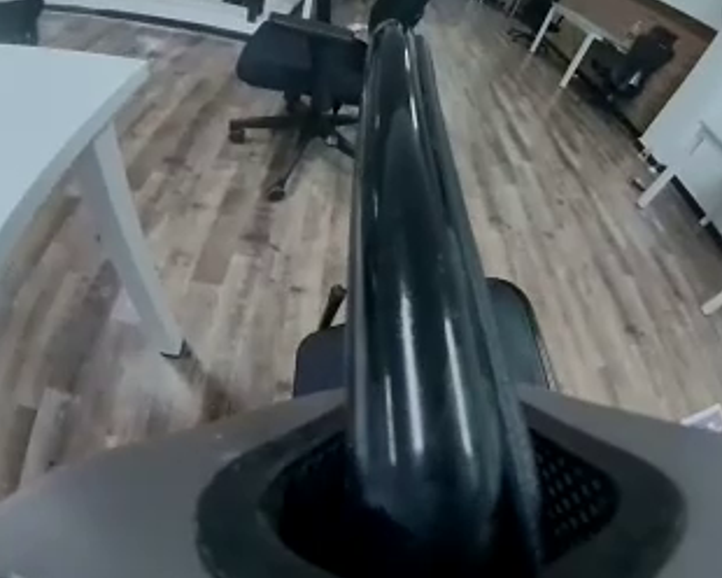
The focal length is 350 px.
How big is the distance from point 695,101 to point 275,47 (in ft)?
11.85

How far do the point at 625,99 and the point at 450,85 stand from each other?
7.868ft

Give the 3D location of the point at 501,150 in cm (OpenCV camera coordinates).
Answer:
(84.5, -82.5, 188.6)

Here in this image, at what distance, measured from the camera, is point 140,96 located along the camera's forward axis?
144.1 centimetres

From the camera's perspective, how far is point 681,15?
193.1 centimetres

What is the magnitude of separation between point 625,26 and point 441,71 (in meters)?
2.83

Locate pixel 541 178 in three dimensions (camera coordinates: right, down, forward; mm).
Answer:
(1062, -630, 1819)

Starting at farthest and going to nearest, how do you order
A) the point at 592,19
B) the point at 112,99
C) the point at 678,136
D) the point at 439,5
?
1. the point at 439,5
2. the point at 592,19
3. the point at 678,136
4. the point at 112,99

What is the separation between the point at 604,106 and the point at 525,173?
106.32 inches

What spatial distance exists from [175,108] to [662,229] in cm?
304.0

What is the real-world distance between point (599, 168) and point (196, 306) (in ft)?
8.71

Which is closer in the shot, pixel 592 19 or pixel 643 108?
pixel 643 108

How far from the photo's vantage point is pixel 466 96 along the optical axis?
87.68 inches

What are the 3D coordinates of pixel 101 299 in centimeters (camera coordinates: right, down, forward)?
(-76.3, 6.0, 96.5)

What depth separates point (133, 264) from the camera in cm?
61.0

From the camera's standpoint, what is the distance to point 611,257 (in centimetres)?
155.9

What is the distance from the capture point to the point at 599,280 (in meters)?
1.44

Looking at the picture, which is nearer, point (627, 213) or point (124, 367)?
point (124, 367)

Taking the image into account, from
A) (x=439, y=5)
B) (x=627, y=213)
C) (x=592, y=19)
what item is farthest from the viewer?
(x=439, y=5)

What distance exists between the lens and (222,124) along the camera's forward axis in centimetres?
145.5

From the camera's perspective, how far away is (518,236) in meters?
1.48

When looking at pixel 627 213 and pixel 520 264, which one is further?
pixel 627 213

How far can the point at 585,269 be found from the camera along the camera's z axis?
1.46 meters
